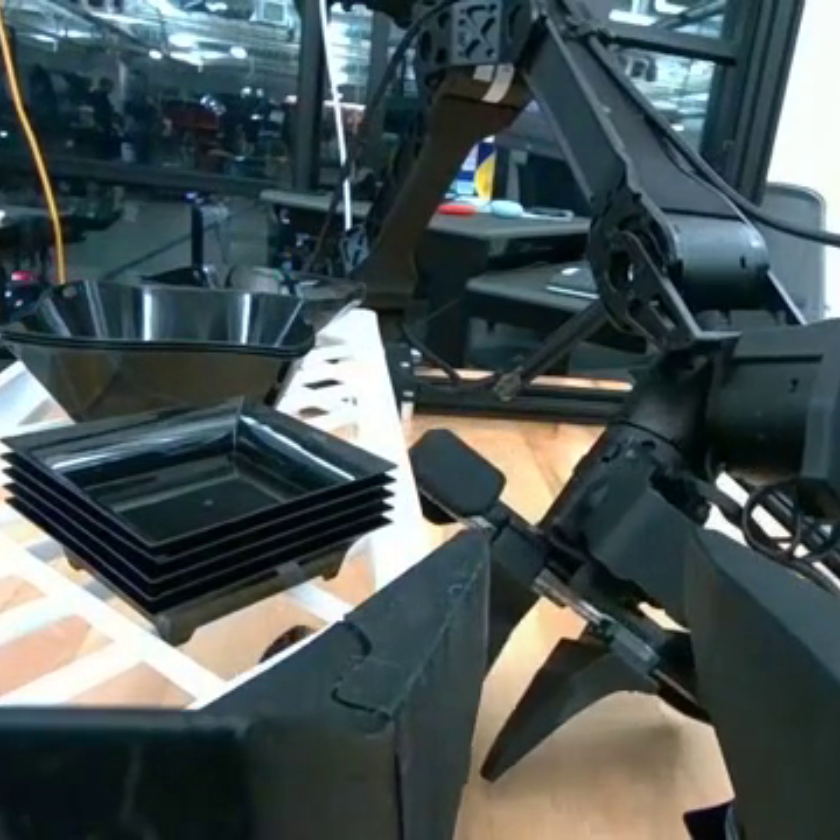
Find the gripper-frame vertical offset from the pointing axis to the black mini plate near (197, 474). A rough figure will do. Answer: 2 centimetres down
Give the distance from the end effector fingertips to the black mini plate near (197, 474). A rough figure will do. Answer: 12 centimetres
